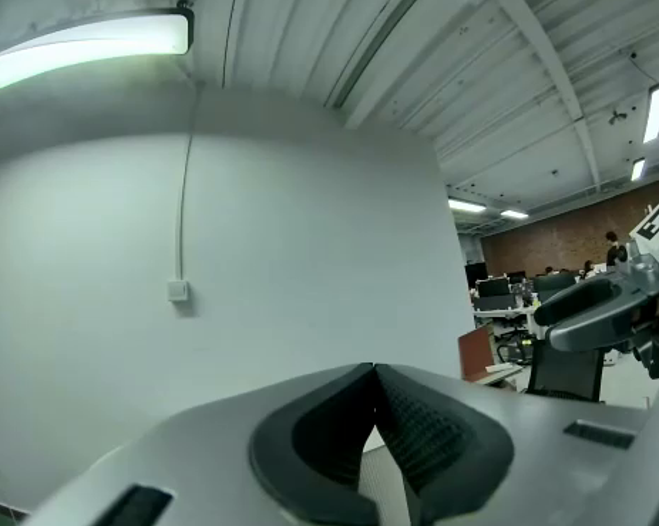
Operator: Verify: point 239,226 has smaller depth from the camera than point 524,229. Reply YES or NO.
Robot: YES
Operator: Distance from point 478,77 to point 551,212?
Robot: Taking depth into account, point 551,212 and point 478,77 are 5.07 meters apart.
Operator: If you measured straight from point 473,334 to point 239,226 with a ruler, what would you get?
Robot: Point 473,334 and point 239,226 are 1.90 meters apart.
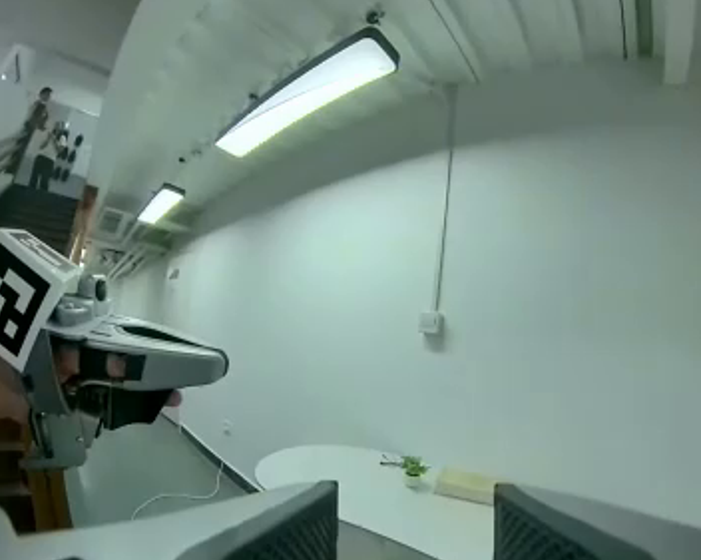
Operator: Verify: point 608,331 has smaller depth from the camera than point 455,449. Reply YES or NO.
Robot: YES
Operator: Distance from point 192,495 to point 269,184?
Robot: Taking depth into account, point 269,184 and point 192,495 are 2.30 meters apart.
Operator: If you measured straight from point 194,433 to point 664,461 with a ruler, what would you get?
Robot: Point 194,433 and point 664,461 are 3.33 meters apart.
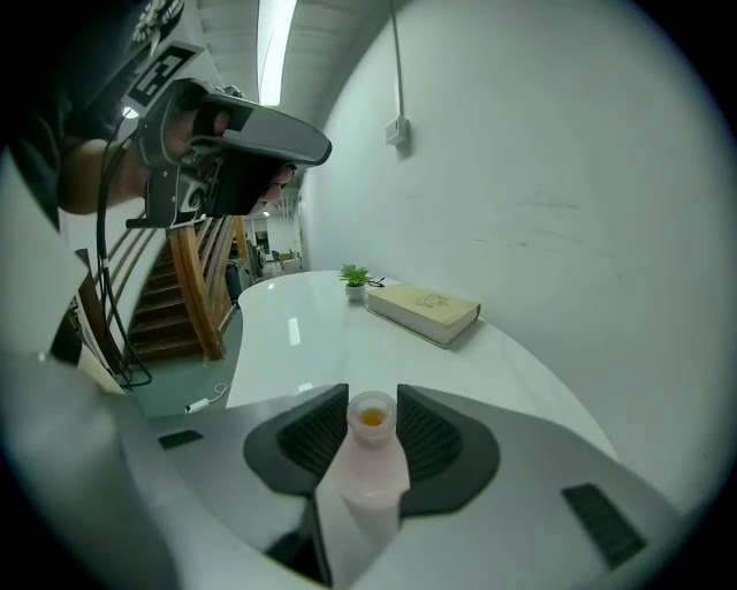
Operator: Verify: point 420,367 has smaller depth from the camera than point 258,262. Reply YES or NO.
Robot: YES
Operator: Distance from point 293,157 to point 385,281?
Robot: Taking depth into account, point 385,281 and point 293,157 are 0.59 meters apart.
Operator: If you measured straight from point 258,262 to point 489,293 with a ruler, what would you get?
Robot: Point 258,262 and point 489,293 are 4.20 meters apart.
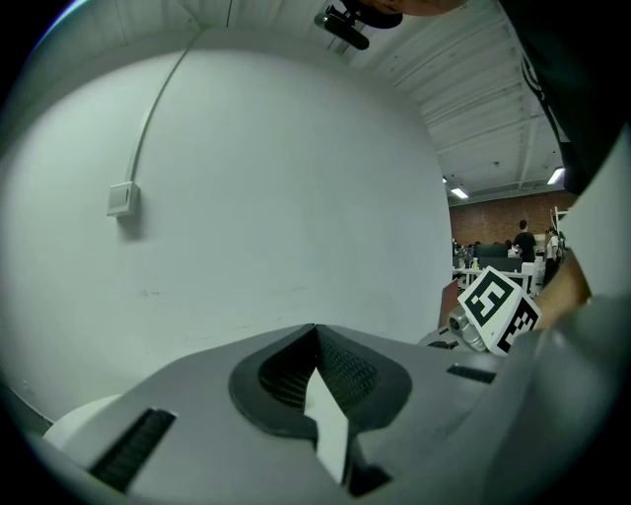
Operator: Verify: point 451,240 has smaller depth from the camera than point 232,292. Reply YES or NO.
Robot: NO
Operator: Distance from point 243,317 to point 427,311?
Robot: Taking depth into account, point 427,311 and point 243,317 are 1.14 meters apart.
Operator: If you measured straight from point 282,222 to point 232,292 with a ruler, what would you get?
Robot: Point 282,222 and point 232,292 are 0.25 meters apart.
